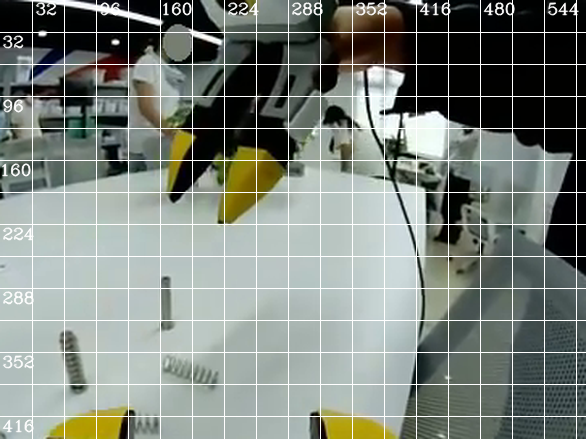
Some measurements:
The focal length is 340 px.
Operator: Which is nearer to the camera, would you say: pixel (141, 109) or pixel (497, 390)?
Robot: pixel (497, 390)
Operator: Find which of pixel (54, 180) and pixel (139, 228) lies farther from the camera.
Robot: pixel (54, 180)
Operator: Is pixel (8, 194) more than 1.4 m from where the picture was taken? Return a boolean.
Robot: true
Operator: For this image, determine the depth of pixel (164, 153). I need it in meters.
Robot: 1.56 m
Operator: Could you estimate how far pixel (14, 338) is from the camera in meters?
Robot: 0.25 m
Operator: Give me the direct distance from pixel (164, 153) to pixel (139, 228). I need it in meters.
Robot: 1.02 m
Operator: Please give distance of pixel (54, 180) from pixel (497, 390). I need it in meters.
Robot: 2.99 m
